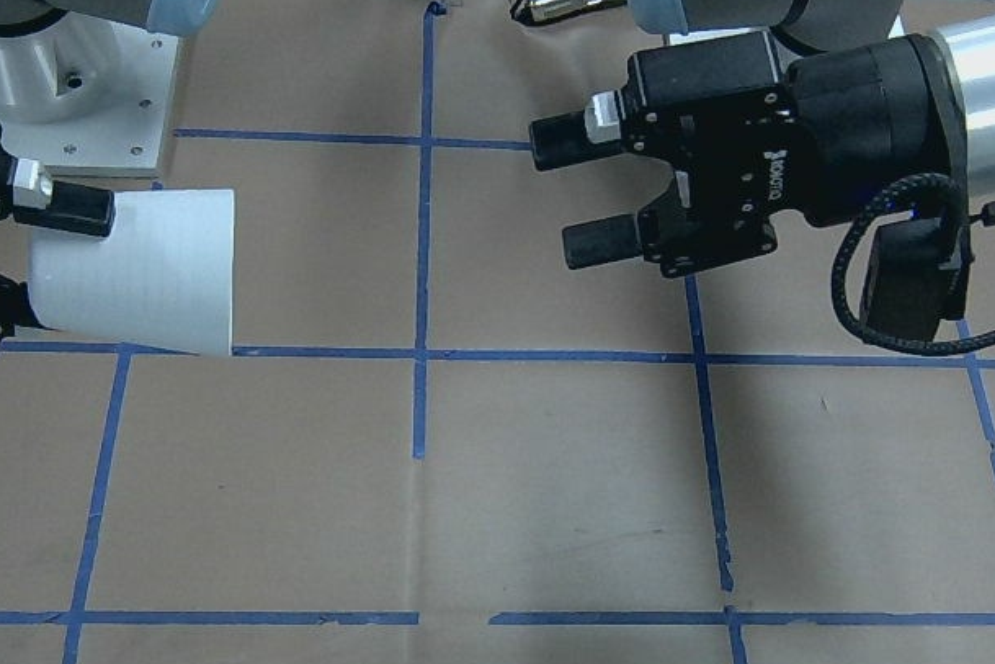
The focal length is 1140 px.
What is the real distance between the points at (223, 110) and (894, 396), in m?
0.679
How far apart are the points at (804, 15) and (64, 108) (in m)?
0.677
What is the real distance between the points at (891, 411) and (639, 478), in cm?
22.8
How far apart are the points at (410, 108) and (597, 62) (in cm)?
19.9
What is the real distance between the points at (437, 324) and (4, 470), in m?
0.369
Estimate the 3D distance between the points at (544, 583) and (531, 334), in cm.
23.3
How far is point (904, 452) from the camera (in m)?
0.945
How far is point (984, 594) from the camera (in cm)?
88.0
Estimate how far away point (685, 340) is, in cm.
98.8
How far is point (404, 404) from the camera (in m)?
0.943
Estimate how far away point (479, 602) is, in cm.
86.2
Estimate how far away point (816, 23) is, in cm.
99.4
